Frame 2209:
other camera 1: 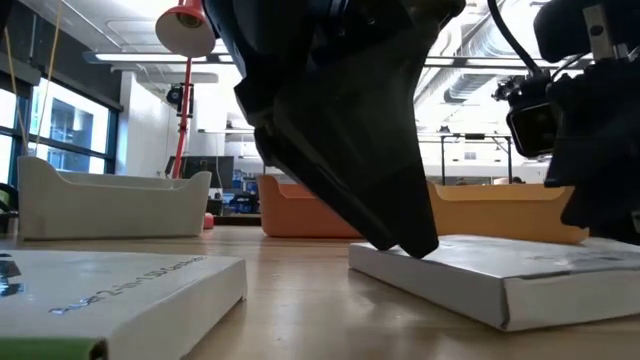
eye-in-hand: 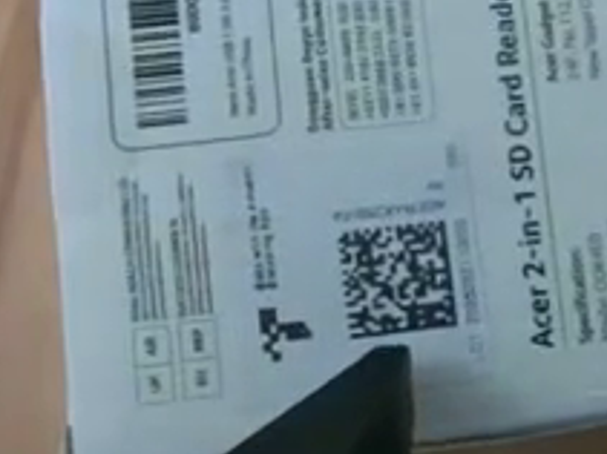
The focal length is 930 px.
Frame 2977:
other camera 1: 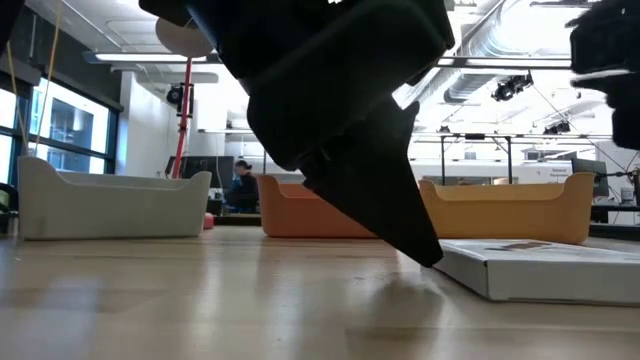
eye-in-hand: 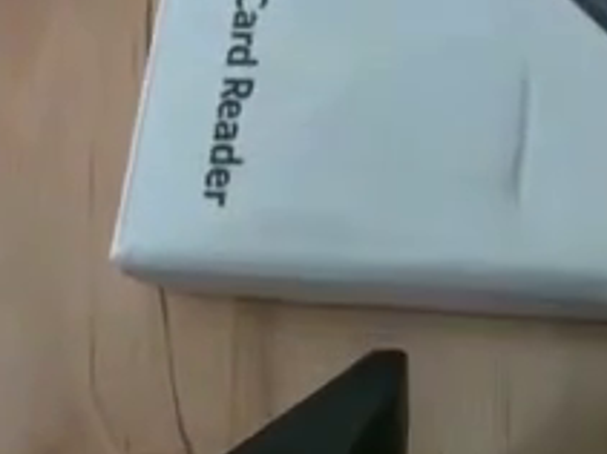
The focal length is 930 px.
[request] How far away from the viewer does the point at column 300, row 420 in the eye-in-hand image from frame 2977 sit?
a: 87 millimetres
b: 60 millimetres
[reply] a: 87 millimetres
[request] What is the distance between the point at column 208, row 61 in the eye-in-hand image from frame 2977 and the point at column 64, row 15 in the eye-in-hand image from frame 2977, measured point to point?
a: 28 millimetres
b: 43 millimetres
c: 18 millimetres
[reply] b: 43 millimetres
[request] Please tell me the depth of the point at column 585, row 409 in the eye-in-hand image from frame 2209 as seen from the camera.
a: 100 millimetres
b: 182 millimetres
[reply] a: 100 millimetres
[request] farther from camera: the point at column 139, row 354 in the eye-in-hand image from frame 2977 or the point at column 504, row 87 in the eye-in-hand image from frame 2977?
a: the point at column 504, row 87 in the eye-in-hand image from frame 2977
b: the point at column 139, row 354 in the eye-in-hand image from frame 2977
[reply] b: the point at column 139, row 354 in the eye-in-hand image from frame 2977
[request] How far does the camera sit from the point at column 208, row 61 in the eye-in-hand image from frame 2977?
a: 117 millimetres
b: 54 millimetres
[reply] a: 117 millimetres
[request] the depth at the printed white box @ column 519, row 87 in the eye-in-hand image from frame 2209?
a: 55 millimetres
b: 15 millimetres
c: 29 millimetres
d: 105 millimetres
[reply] d: 105 millimetres
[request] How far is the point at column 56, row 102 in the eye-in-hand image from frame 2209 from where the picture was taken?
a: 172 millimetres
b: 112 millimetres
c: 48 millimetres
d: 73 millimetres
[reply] b: 112 millimetres
